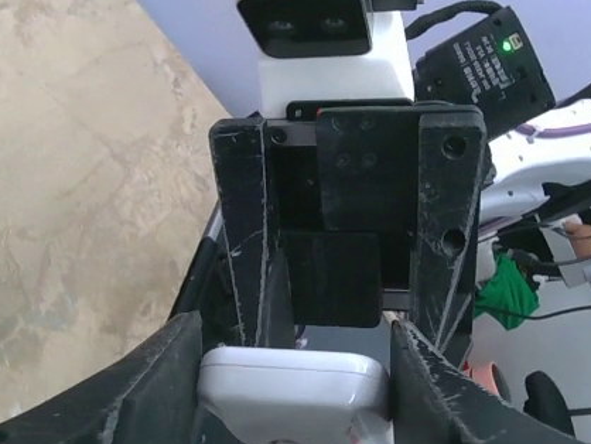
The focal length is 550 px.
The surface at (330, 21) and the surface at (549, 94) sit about thirteen centimetres from each other.
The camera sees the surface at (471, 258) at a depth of twenty centimetres.
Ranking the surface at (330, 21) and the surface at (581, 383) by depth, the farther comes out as the surface at (581, 383).
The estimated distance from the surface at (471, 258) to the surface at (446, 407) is thirteen centimetres.
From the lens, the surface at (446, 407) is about nine centimetres away.
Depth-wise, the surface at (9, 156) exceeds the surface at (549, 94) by fifteen centimetres.
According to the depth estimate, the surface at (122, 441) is nine centimetres from the camera.
